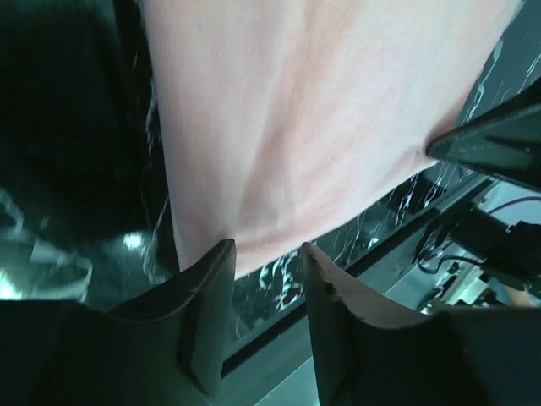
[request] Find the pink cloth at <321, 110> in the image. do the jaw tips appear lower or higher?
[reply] Lower.
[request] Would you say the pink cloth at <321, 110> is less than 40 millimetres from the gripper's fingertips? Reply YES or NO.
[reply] NO.
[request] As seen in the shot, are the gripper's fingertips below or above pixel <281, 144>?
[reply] Below.
